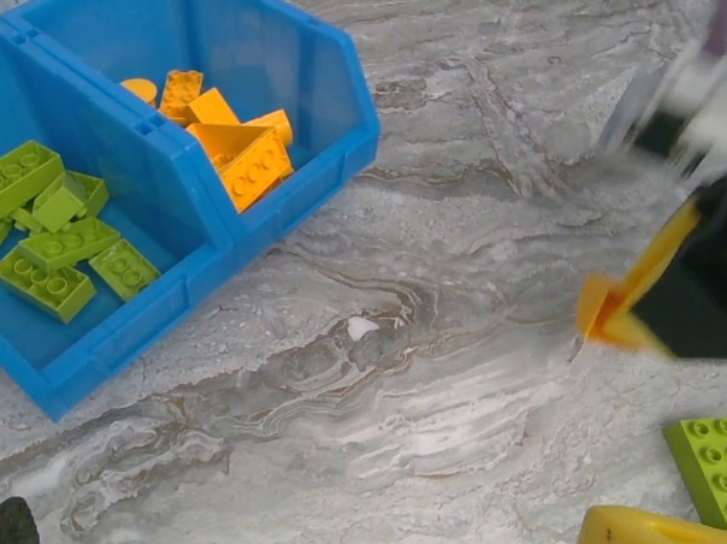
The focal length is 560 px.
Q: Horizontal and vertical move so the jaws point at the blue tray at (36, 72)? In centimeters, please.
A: Translate 18.2 cm to the left and 6.7 cm up.
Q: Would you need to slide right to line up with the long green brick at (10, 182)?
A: no
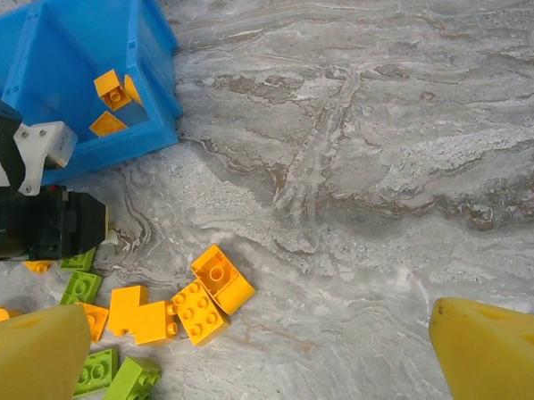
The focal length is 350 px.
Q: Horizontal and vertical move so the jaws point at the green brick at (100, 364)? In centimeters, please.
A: Translate 14.1 cm to the left and 20.7 cm down.
